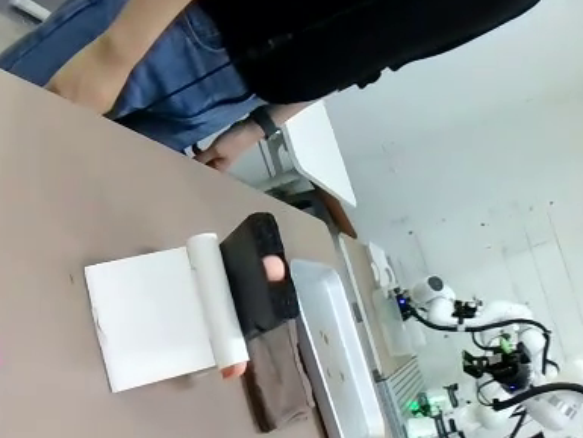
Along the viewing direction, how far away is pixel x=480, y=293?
3.618 m

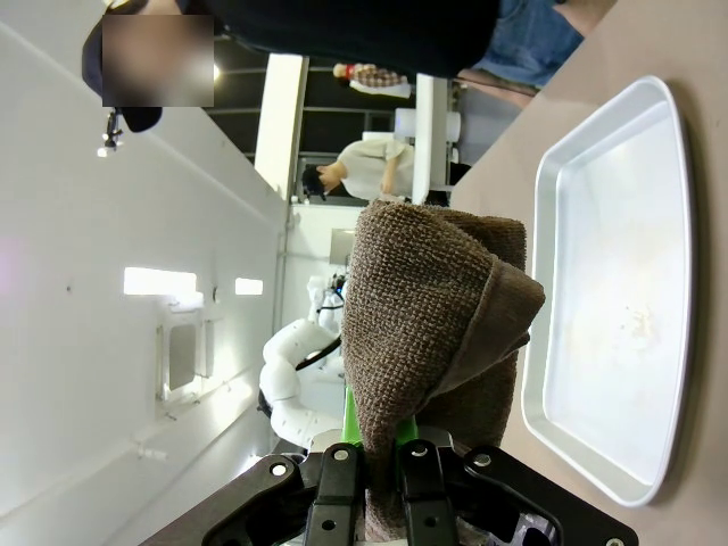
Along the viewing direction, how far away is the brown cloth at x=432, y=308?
0.111 m

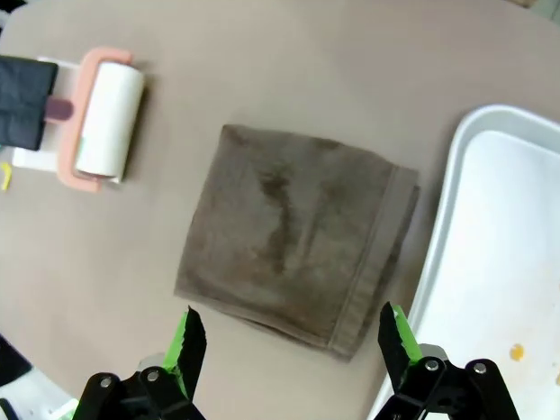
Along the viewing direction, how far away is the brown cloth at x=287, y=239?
0.260 m

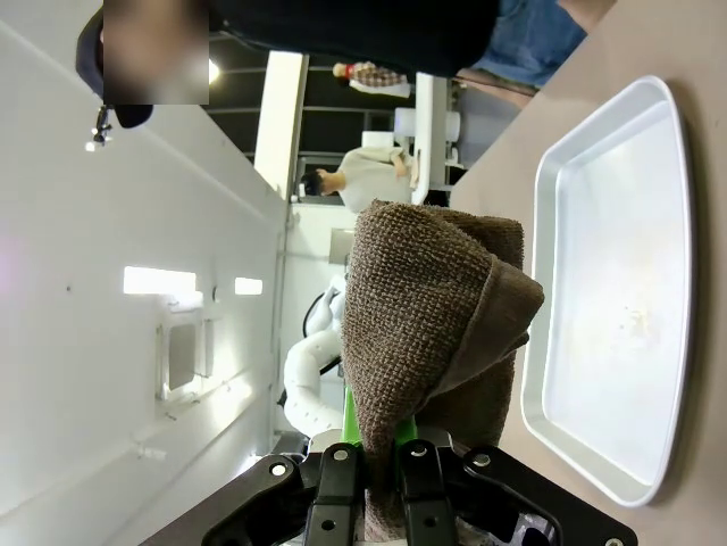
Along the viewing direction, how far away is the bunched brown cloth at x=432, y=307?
0.108 m

